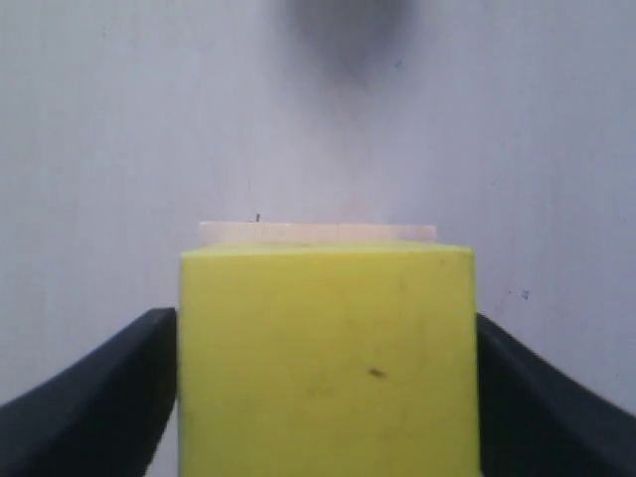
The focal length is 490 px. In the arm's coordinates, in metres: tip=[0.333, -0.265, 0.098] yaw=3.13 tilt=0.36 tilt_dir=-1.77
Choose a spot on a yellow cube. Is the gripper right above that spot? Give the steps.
Yellow cube: pixel (328, 357)
Going straight down, the gripper lands at: (322, 346)
Offset right in the image: about 0.000 m
Offset up in the image: about 0.003 m
Image right, in the arm's axes = (cos(yaw), sin(yaw)) = (cos(3.13), sin(3.13)) = (-1.000, 0.012)
Image up, in the arm's axes = (-sin(yaw), cos(yaw)) = (-0.012, -1.000)
Move = offset right * image right + offset up * image up = 0.000 * (-1.000, 0.012) + 0.003 * (-0.012, -1.000) = (0.000, -0.003) m
New position = tip + move = (0.333, -0.265) + (0.000, -0.003) = (0.333, -0.268) m
Distance to move = sqrt(0.000^2 + (-0.003)^2) = 0.003 m
Lined up (within 0.02 m)? 0.003 < 0.02, so yes
